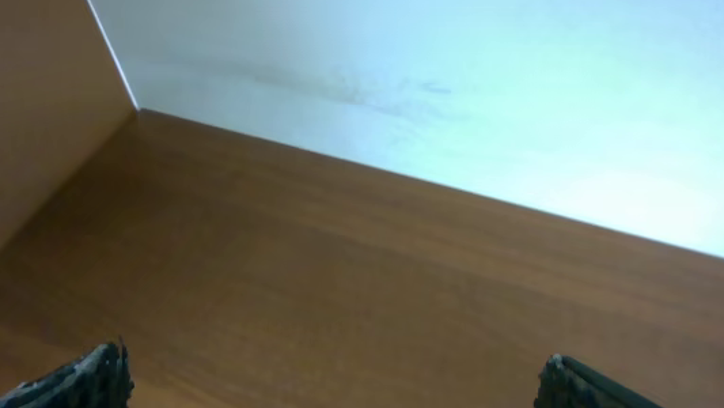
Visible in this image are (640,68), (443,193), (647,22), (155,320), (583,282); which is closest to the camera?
(647,22)

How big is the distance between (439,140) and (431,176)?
0.074 m

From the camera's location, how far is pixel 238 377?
49.9 cm

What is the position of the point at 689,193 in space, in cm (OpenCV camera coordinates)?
(43.5, -1.3, 60.0)

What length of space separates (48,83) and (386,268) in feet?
1.780

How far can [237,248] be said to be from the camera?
2.019 feet

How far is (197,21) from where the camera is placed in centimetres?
62.0

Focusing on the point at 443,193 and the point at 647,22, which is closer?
the point at 647,22

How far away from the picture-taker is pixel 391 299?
0.580 m

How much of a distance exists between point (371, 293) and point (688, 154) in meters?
0.430

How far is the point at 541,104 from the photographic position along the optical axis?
56.7 cm

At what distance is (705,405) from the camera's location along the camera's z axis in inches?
20.42

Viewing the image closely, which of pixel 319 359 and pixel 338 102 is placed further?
pixel 338 102

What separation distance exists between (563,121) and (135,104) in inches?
27.57

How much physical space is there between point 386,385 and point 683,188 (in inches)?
18.38

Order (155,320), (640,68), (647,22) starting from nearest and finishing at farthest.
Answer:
(647,22)
(640,68)
(155,320)

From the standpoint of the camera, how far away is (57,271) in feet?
1.869

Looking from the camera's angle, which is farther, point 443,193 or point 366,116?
point 443,193

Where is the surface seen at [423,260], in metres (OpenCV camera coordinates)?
(0.085, 0.080, 0.623)

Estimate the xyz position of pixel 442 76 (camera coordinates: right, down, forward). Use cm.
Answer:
(10.2, -16.3, 57.7)

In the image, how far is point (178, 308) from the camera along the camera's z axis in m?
0.551

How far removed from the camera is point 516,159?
638mm

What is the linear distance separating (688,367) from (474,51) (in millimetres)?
469
